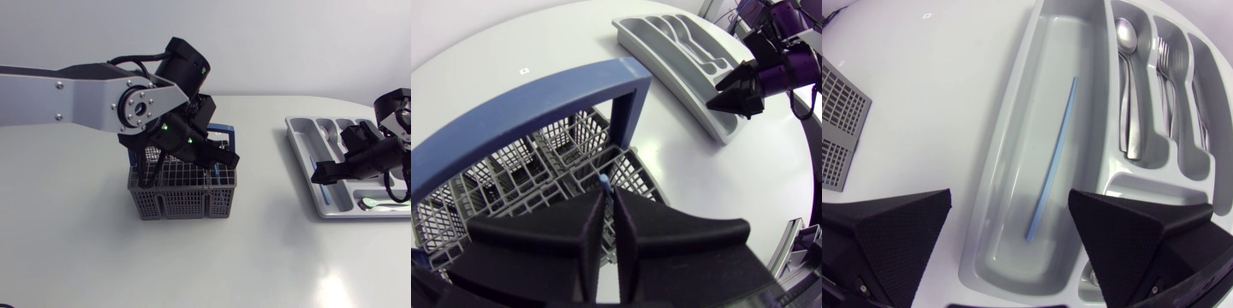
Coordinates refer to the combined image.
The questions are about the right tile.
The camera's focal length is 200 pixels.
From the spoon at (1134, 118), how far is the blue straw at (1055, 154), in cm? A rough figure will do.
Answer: About 10 centimetres, straight-line.
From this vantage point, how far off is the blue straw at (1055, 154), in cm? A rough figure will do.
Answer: The camera is 18 centimetres from the blue straw at (1055, 154).
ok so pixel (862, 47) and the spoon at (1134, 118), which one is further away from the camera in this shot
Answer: Pixel (862, 47) is further away.
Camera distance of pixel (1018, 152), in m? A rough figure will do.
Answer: Looks like 0.18 metres.
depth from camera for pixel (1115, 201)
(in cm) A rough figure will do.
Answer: Approximately 7 centimetres.
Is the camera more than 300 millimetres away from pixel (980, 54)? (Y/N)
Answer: N
